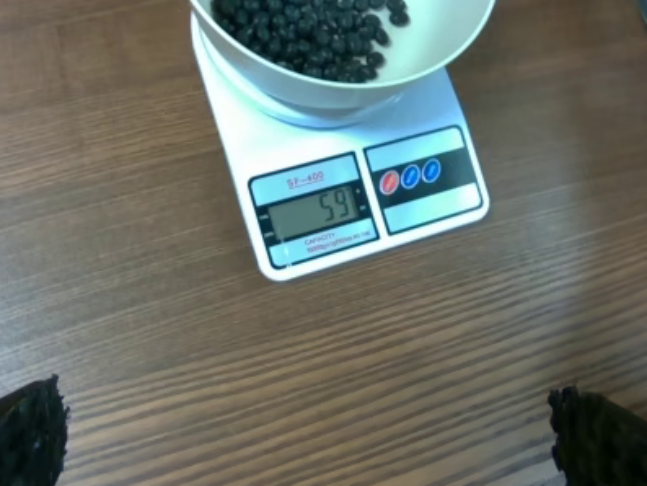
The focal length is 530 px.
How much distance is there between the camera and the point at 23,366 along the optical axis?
0.942 feet

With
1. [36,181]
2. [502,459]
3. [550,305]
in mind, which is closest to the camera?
[36,181]

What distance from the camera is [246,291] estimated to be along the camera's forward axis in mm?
316

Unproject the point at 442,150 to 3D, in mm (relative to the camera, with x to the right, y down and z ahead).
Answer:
(75, -58, 331)

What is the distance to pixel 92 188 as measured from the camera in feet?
1.016

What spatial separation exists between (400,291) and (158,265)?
0.482 ft

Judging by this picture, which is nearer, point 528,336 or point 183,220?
point 183,220

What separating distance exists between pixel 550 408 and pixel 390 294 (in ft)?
0.414

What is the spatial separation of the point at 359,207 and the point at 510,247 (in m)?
0.111

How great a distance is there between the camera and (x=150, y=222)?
1.024 feet

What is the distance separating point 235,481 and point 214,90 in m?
0.224

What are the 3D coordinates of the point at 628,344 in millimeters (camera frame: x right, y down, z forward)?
(205, 68, 356)

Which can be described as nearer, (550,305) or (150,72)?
(150,72)

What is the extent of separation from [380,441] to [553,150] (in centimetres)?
23.0

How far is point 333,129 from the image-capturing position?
31.6cm

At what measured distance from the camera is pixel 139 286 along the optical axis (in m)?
0.305

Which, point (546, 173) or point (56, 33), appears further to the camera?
point (546, 173)

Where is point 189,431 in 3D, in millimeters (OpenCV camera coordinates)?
(-75, 105, 297)

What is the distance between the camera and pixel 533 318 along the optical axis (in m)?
0.346

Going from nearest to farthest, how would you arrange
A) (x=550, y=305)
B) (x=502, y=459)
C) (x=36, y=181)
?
(x=36, y=181)
(x=502, y=459)
(x=550, y=305)

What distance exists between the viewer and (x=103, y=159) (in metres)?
0.314

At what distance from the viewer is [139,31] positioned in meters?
0.331

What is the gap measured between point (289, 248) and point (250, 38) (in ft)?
0.395
